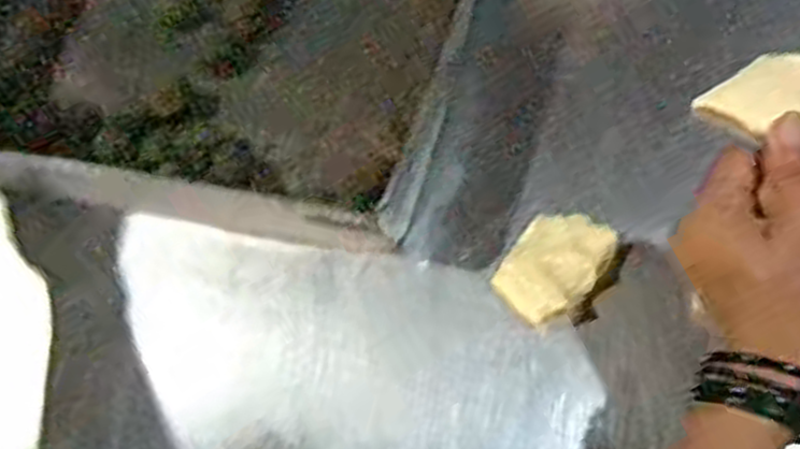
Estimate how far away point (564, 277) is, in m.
0.540
